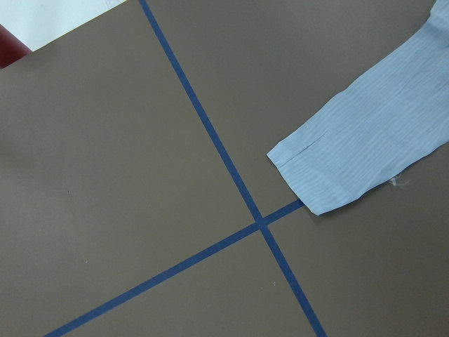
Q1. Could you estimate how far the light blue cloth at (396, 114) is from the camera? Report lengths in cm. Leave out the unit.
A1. 40.7

